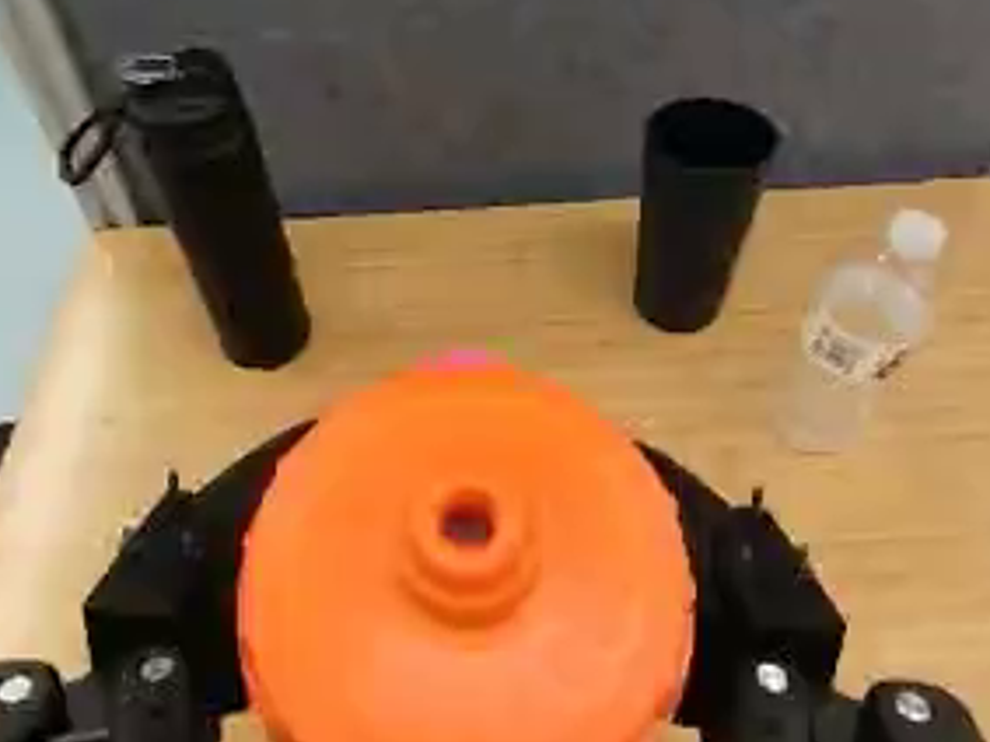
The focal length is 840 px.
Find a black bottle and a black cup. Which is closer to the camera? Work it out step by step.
Black bottle: pixel (187, 120), depth ≈ 49.2 cm
Black cup: pixel (683, 243), depth ≈ 59.9 cm
Depths: 49.2 < 59.9
Closer: black bottle
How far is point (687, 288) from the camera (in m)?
0.634
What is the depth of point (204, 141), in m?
0.506
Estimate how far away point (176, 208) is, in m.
0.547
